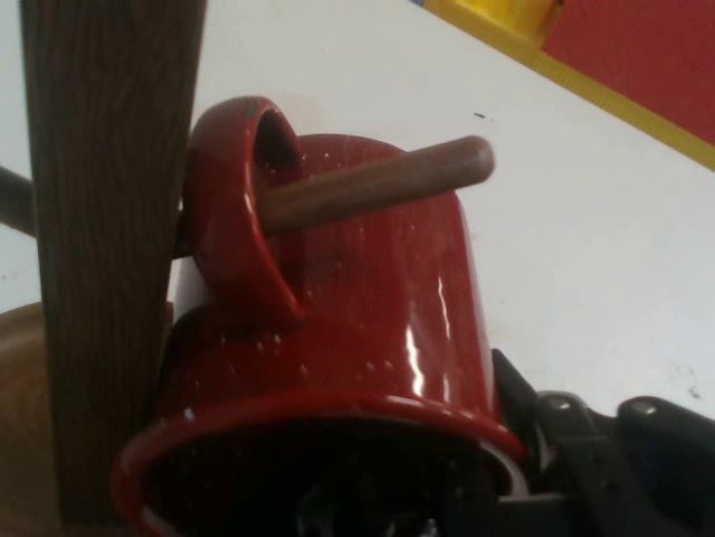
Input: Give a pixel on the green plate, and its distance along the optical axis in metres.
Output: Not in this picture.
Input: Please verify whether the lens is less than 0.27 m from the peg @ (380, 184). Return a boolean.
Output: True
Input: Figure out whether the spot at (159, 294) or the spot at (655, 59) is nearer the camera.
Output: spot at (159, 294)
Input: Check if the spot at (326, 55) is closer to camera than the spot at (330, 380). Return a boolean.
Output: False
